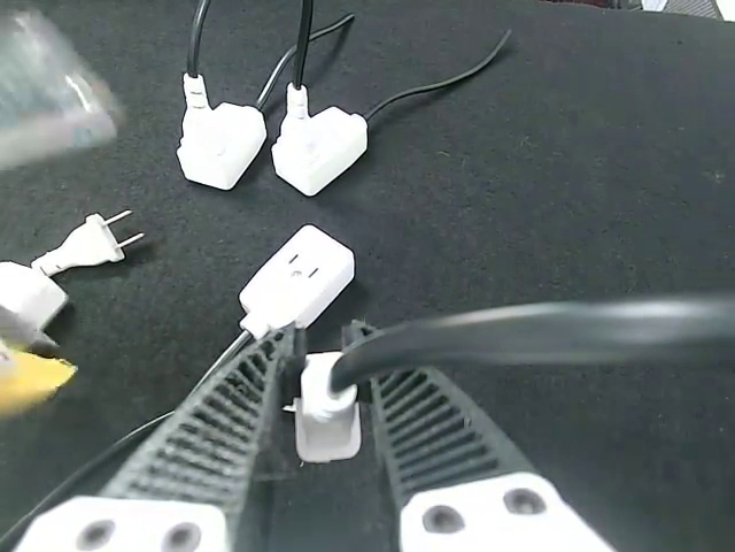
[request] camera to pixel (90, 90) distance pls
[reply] 0.330 m
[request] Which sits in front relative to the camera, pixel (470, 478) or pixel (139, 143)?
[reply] pixel (470, 478)
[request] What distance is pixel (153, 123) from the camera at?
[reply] 0.311 m
